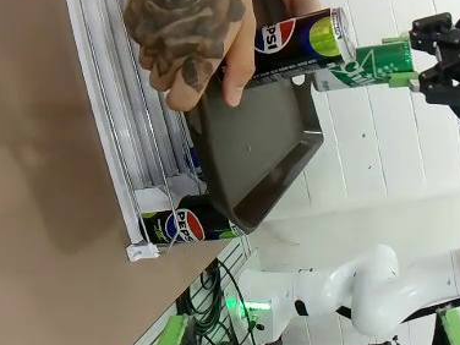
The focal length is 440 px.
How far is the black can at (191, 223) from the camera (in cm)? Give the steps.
Actual span ≈ 5.1 cm
Edges: (190, 195), (193, 239)
Span in the image = √((193 - 190)² + (239 - 195)²) = 44 px
Distance = focal length · actual span / span in the image = 440 · 5.1 / 44 = 51.0 cm
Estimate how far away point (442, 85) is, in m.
0.497
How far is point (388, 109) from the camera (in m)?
1.918
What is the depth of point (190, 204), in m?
0.504
